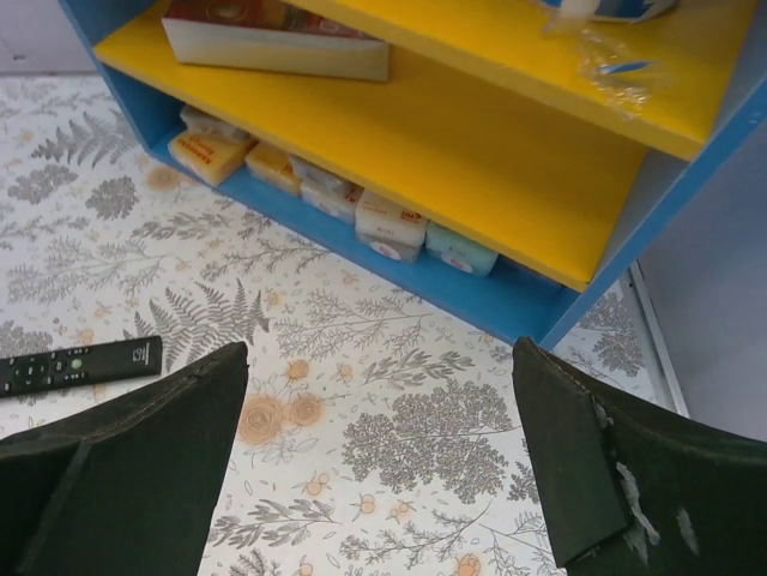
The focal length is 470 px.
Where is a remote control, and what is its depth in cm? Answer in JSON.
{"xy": [128, 359], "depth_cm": 43.0}
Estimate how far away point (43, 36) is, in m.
0.616
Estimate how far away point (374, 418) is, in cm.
42.6
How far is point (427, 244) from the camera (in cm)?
45.6
